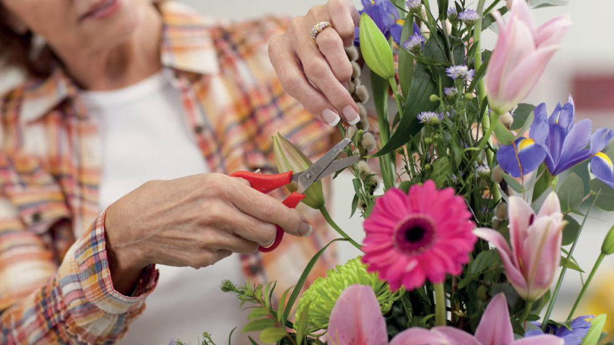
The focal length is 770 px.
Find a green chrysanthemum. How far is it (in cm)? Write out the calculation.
Location: (335, 288)
Edge pixels: (296, 308), (404, 289)
Span in the image = √((404 − 296)² + (308 − 289)²) = 110 px
True span ≈ 9.8 cm
Depth = focal length × true span ÷ span in the image = 770 × 9.8 ÷ 110 = 68.6 cm
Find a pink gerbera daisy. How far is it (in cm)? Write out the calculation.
Location: (418, 236)
Edge pixels: (362, 260), (470, 213)
Span in the image = √((470 − 362)² + (260 − 213)²) = 118 px
True span ≈ 8.7 cm
Depth = focal length × true span ÷ span in the image = 770 × 8.7 ÷ 118 = 56.8 cm
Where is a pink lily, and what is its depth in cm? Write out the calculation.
Location: (530, 246)
Edge pixels: (526, 300), (551, 192)
Span in the image = √((551 − 526)² + (300 − 192)²) = 111 px
True span ≈ 8.7 cm
Depth = focal length × true span ÷ span in the image = 770 × 8.7 ÷ 111 = 60.4 cm
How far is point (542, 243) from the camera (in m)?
0.595
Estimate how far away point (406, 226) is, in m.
0.576
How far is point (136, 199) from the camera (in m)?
0.969
